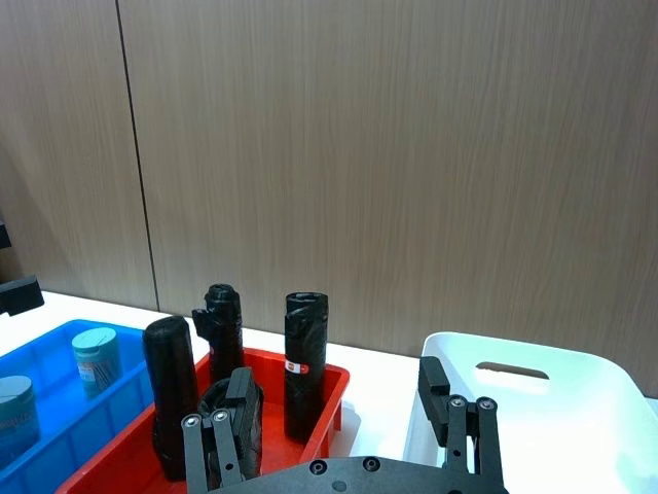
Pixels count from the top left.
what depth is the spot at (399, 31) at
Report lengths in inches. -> 19.5 inches.
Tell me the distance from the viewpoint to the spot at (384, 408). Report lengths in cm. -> 51.5 centimetres.
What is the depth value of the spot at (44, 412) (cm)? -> 49.2 centimetres.
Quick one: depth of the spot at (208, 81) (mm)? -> 591 millimetres.
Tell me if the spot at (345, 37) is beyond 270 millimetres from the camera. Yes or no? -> Yes.
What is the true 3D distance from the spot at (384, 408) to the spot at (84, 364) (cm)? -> 37.3 centimetres.
